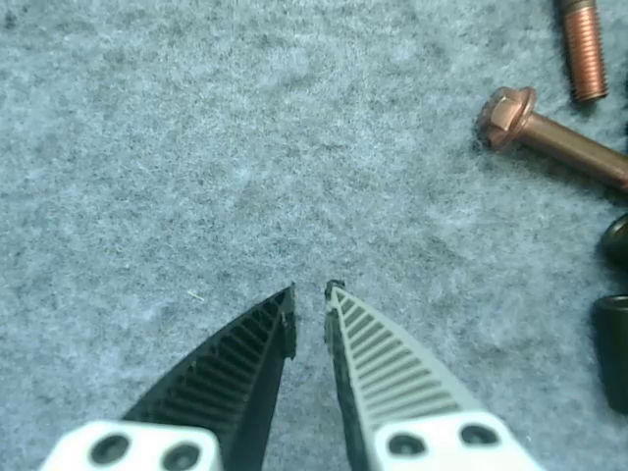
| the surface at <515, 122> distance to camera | 0.13 meters |
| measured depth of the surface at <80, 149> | 0.16 meters |
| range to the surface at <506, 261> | 0.15 meters |
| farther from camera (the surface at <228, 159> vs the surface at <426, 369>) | the surface at <228, 159> |
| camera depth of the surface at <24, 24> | 0.16 meters |
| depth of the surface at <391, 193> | 0.15 meters |
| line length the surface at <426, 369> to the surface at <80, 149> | 0.14 meters |
